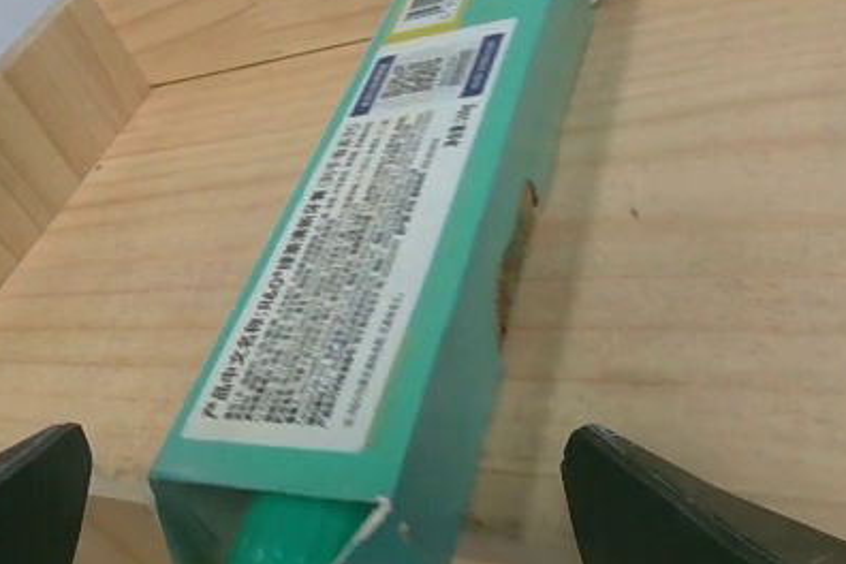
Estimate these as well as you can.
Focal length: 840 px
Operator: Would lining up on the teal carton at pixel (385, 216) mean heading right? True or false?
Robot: true
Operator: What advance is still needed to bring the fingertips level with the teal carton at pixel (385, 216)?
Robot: 1.6 inches
